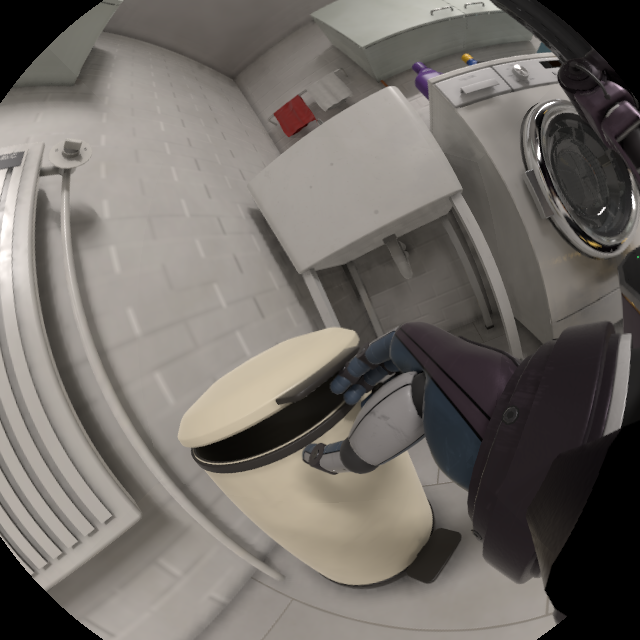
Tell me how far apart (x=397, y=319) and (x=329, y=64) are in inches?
64.71

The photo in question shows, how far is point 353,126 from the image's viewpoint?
0.447m

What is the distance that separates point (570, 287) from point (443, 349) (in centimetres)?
67.0

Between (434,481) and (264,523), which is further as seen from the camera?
(434,481)

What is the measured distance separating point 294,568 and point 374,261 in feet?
3.962

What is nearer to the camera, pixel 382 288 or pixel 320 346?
pixel 320 346

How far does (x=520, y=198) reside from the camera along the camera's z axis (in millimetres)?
355

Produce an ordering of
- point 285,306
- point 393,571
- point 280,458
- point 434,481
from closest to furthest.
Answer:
point 280,458 < point 393,571 < point 434,481 < point 285,306

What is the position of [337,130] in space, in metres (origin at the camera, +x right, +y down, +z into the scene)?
(0.046, -0.495, 0.466)

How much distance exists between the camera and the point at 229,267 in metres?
0.560

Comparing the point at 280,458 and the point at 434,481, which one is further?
the point at 434,481

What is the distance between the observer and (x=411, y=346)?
0.292ft

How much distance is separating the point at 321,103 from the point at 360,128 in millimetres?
783

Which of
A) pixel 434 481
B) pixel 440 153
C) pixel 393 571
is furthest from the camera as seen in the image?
pixel 440 153

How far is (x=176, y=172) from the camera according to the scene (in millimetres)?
480

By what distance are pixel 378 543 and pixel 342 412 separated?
19.1cm

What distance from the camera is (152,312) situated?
355 mm

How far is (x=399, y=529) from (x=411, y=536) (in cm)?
4.6

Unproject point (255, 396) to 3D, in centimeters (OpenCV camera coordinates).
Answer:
(-4.7, 5.5, 15.8)

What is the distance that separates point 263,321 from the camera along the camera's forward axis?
1.966 feet

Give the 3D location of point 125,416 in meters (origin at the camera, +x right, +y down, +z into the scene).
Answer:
(-0.249, 0.124, 0.206)

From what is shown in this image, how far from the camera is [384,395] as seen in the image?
75mm

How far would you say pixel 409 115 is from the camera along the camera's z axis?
0.384 m
